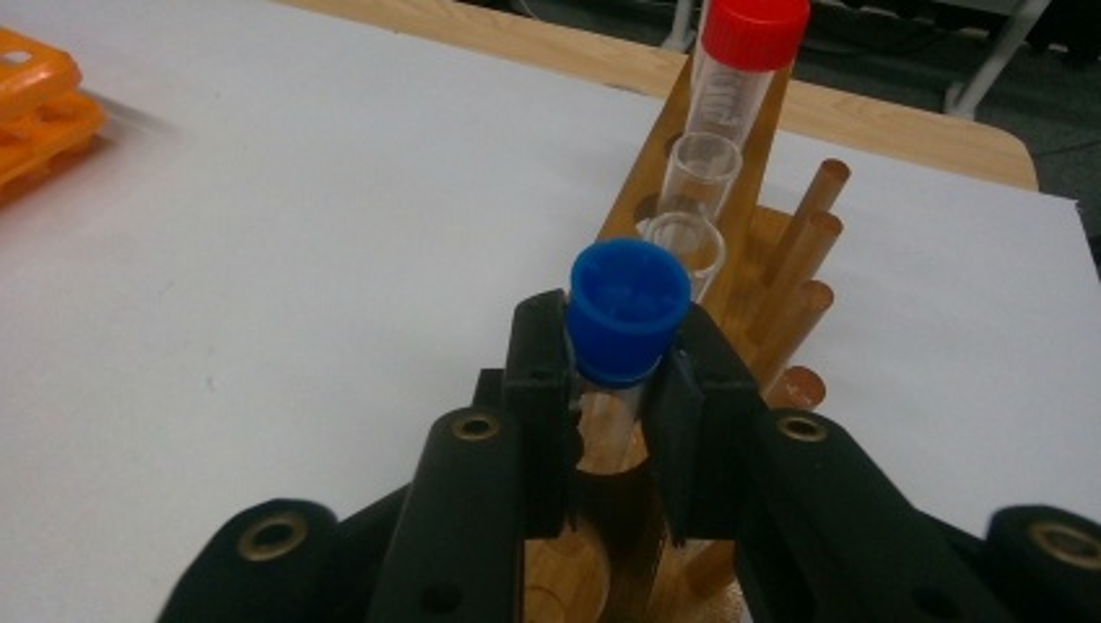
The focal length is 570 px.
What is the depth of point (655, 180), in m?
0.153
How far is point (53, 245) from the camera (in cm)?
24.7
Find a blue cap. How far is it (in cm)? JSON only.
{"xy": [629, 279], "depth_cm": 8.5}
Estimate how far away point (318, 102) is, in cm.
31.9
